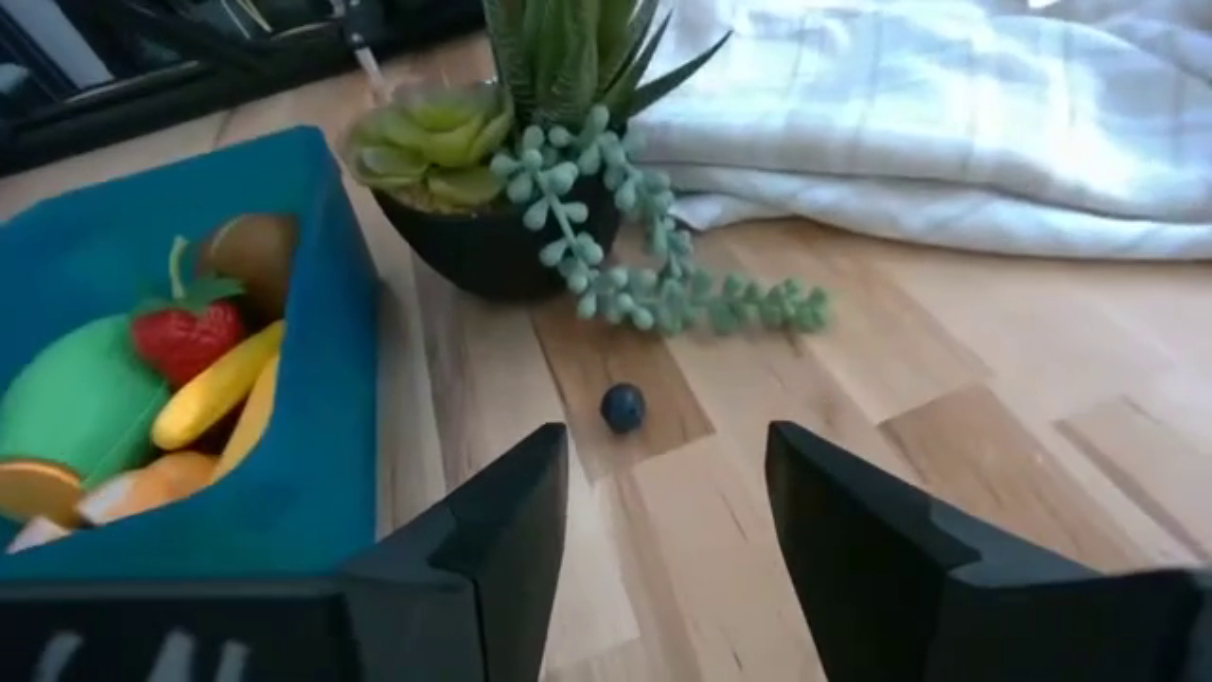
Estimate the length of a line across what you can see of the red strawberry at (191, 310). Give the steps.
True span ≈ 3.6 cm
Opposite edges: (149, 362), (217, 279)
Span in the image = √((217 − 149)² + (362 − 279)²) = 107 px
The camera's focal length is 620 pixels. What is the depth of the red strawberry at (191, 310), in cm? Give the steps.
Depth = focal length × true span / span in the image = 620 × 3.6 / 107 = 20.9 cm
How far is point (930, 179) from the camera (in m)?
0.233
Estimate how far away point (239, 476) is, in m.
0.132
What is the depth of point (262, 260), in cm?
22.8
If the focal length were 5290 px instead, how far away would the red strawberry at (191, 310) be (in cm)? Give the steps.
Depth = focal length × true span / span in the image = 5290 × 3.6 / 107 = 178.0 cm
